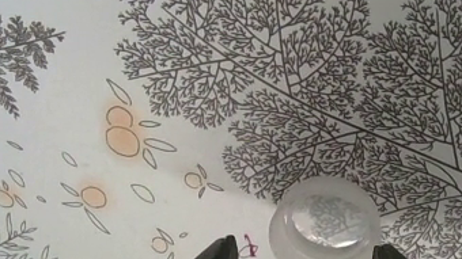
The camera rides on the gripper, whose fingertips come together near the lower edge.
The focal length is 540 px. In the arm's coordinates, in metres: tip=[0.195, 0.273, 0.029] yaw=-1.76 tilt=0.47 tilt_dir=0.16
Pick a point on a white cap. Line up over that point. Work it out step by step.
White cap: pixel (325, 229)
Spot straight below the gripper: (311, 229)
Error right in the picture ~ 0.005 m
Error up in the picture ~ 0.000 m
Picture right, in the arm's axes = (cos(yaw), sin(yaw)) = (cos(-1.76), sin(-1.76)) = (-0.188, -0.982)
Picture up, in the arm's axes = (-sin(yaw), cos(yaw)) = (0.982, -0.188)
Move = error right * picture right + error up * picture up = 0.005 * (-0.188, -0.982) + 0.000 * (0.982, -0.188) = (-0.001, -0.005) m
Target = tip + move = (0.195, 0.273) + (-0.001, -0.005) = (0.194, 0.268) m
Distance to move = sqrt((-0.001)**2 + (-0.005)**2) = 0.005 m
Lined up to begin with (within 0.02 m)? 0.005 < 0.02, so yes
